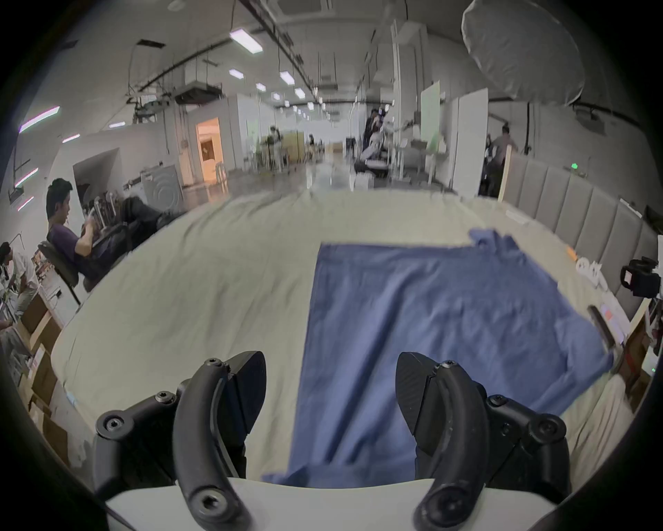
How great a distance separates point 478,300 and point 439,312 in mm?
102

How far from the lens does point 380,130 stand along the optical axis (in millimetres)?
3319

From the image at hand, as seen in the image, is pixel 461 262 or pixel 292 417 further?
pixel 461 262

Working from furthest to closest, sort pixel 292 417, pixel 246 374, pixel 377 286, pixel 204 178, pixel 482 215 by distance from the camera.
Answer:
1. pixel 204 178
2. pixel 482 215
3. pixel 377 286
4. pixel 292 417
5. pixel 246 374

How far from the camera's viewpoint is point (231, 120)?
4.870 m

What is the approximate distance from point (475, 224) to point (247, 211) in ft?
3.008

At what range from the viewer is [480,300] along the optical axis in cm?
30.5

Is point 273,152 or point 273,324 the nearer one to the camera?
point 273,324

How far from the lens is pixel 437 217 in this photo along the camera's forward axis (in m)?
0.641

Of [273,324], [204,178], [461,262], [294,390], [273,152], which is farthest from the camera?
[204,178]

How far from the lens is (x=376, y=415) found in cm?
17.6

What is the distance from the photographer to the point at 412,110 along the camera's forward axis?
4119mm

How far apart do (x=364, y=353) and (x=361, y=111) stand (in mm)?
7532

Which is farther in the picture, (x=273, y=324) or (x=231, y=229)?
(x=231, y=229)

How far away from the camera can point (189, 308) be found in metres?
0.315

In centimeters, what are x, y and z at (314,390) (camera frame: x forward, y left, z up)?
(20.5, 2.1, -14.8)

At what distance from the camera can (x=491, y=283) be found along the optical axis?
0.343 metres

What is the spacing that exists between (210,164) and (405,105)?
6591mm

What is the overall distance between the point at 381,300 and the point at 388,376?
135mm

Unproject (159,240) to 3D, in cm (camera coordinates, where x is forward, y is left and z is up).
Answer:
(60.7, 71.5, 10.8)

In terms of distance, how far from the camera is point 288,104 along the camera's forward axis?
5275 mm

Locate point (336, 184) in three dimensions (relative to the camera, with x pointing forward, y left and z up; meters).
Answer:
(3.535, -0.083, 1.557)

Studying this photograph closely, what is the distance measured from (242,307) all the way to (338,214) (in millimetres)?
461
